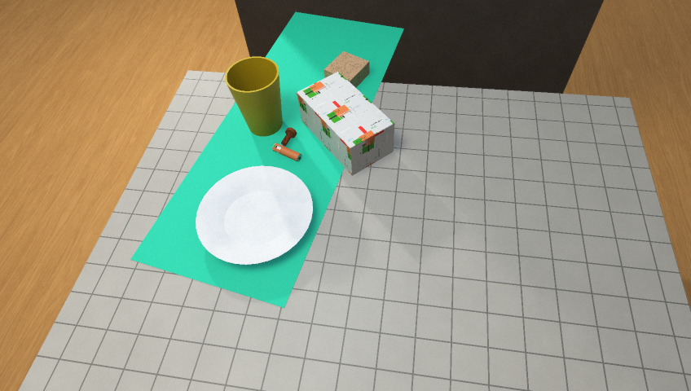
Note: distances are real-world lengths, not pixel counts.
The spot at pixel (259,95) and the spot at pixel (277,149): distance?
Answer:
about 9.5 cm
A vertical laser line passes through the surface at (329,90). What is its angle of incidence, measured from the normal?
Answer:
about 0 degrees
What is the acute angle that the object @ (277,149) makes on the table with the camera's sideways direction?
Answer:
about 31 degrees
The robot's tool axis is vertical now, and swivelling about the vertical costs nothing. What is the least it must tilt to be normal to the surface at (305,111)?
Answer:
about 90 degrees
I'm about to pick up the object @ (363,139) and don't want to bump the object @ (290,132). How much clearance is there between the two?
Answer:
about 2.5 cm
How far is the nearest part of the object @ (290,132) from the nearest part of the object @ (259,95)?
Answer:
about 1.7 cm
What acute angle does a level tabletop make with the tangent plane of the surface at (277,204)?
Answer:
about 0 degrees
